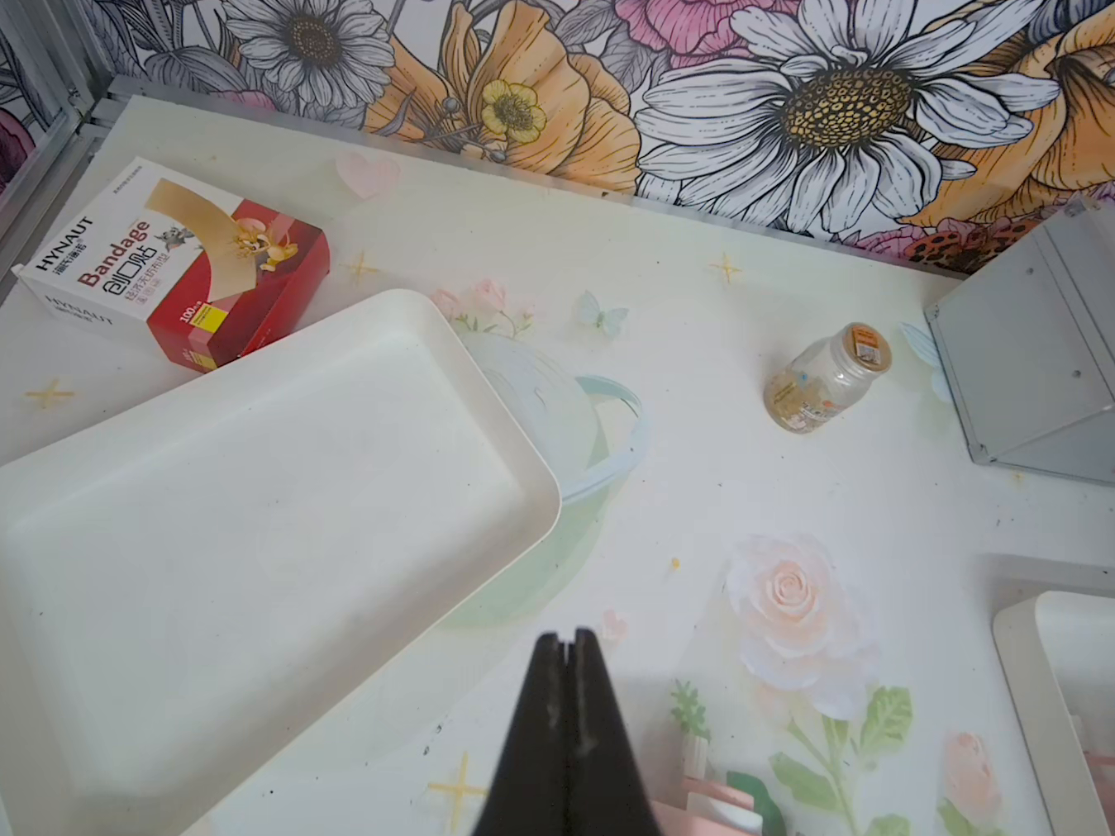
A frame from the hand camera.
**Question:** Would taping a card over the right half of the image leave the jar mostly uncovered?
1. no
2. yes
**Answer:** 1

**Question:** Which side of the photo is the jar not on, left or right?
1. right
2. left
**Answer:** 2

